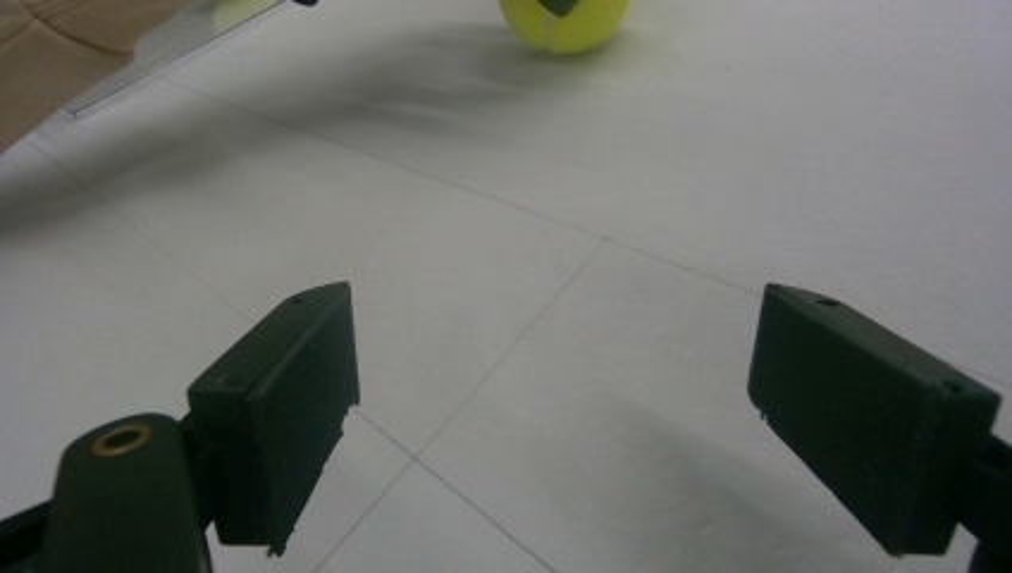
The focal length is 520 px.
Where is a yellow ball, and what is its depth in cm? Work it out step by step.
Position in the image: (564, 34)
Endpoints: (511, 27), (616, 27)
Apparent size = 616 - 511 = 105 px
Real size ≈ 5.0 cm
Distance from the camera = focal length · real size / apparent size = 520 · 5.0 / 105 = 24.8 cm
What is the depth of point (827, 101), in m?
0.202
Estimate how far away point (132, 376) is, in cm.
17.9
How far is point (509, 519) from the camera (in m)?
0.121
